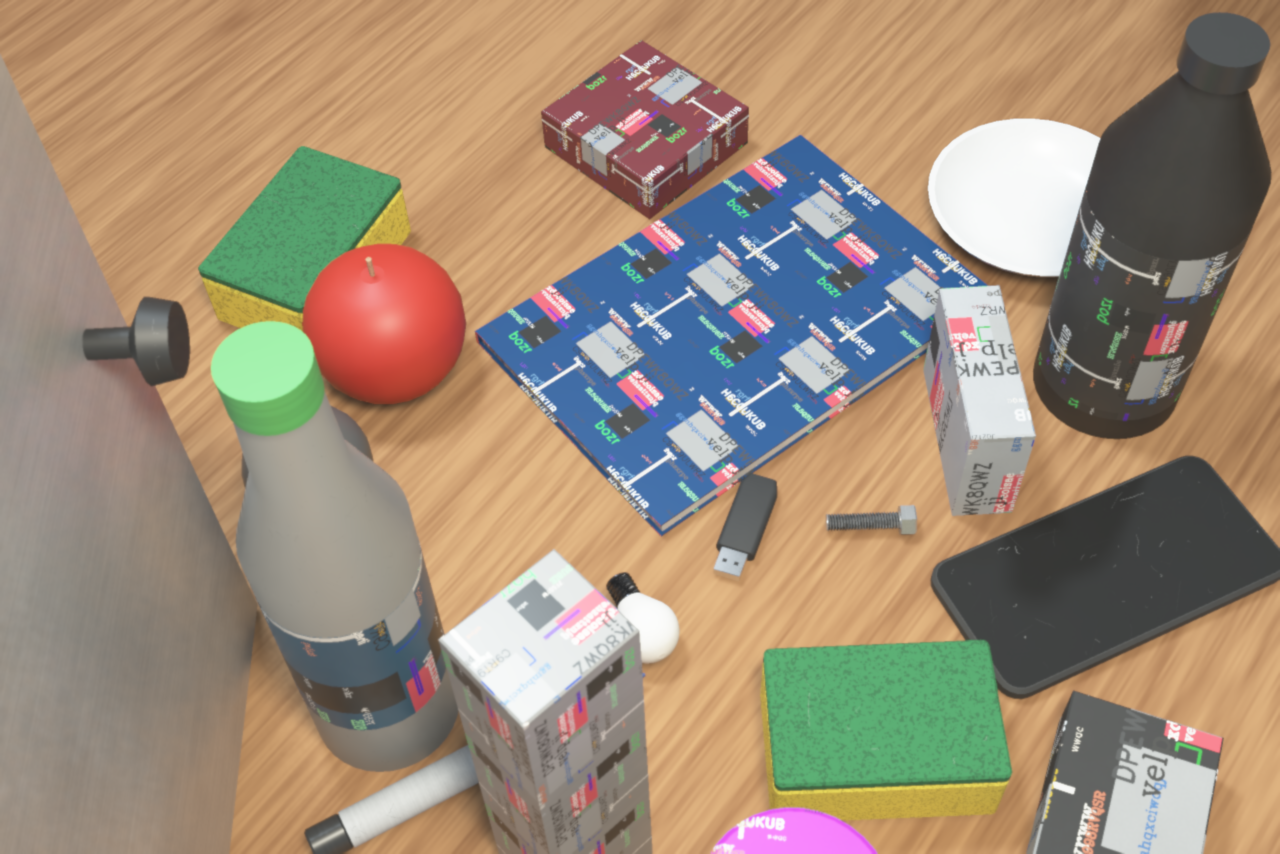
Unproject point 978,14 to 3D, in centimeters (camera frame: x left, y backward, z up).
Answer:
(-19.3, -88.4, 23.5)

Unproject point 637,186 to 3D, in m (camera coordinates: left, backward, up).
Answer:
(0.001, -0.785, 0.122)

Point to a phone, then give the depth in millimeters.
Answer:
(1106, 574), 660 millimeters

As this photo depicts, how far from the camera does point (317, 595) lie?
511 millimetres

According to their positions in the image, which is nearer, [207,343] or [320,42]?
[207,343]

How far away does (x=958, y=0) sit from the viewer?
89.1 cm

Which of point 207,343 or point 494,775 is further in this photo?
point 207,343

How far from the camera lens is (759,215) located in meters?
0.78

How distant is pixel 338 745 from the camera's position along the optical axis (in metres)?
0.61

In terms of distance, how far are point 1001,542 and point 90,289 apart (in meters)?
0.39

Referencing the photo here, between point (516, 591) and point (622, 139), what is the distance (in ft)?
1.27

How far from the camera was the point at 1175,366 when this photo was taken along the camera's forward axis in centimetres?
67.1

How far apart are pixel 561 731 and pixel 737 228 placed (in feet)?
1.25

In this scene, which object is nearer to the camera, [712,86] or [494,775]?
[494,775]

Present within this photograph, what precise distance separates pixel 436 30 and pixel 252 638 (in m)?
0.40

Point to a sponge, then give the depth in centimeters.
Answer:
(300, 236), 74.5 centimeters

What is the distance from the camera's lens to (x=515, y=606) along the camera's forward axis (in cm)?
45.9

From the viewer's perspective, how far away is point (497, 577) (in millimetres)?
677

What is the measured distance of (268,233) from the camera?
747 mm
